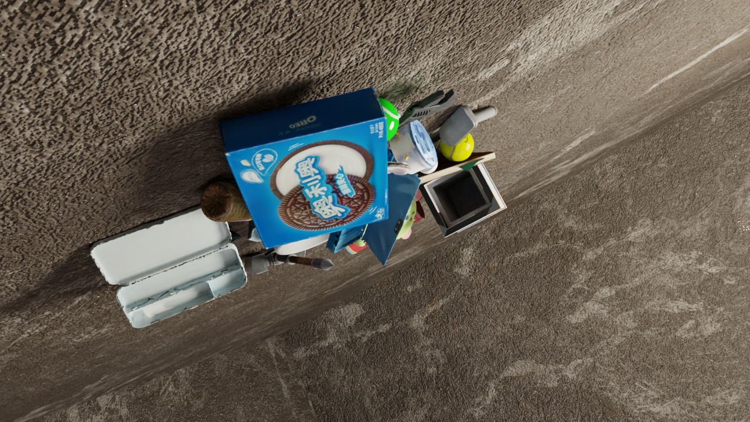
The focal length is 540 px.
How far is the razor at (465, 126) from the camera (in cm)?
100.9
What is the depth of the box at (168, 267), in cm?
88.3
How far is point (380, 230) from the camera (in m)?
0.96
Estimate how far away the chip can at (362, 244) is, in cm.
139.1
